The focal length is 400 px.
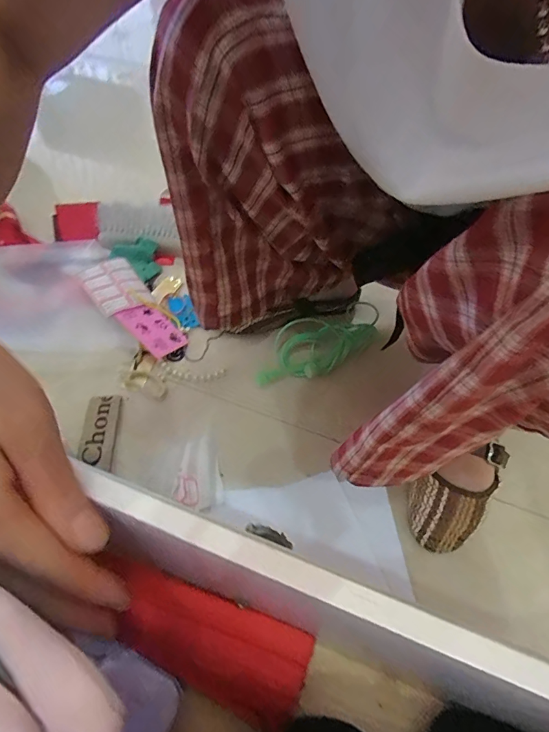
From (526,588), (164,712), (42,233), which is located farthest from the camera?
(42,233)

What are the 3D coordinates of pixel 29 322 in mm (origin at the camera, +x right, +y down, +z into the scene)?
(-340, -60, 553)

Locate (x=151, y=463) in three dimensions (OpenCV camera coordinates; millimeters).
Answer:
(-150, 118, 484)

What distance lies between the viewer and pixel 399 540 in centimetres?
45.1

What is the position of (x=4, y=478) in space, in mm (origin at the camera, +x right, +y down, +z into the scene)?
(-103, 43, 153)

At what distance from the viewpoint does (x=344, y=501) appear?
0.47 metres

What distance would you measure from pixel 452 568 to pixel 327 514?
14.4cm

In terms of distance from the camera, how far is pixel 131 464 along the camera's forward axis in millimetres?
478

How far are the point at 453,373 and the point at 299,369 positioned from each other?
0.36 metres

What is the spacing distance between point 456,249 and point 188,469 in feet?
1.27

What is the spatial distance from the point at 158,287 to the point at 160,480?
1.092 feet

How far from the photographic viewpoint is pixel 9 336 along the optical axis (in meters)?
0.51

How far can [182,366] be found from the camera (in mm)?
582

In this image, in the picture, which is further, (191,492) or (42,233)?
(42,233)

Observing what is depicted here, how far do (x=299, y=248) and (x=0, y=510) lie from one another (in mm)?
351

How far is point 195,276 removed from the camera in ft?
1.47

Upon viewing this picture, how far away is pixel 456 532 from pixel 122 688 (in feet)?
1.17

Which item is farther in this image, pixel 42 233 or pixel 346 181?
pixel 42 233

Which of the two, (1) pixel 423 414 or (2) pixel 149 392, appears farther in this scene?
(2) pixel 149 392

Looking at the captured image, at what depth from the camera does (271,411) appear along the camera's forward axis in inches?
21.38

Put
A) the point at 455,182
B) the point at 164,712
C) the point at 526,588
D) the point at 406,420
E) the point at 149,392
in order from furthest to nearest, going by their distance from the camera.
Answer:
the point at 149,392 > the point at 526,588 > the point at 406,420 > the point at 164,712 > the point at 455,182

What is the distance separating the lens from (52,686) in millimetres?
124

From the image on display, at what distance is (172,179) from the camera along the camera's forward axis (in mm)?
348
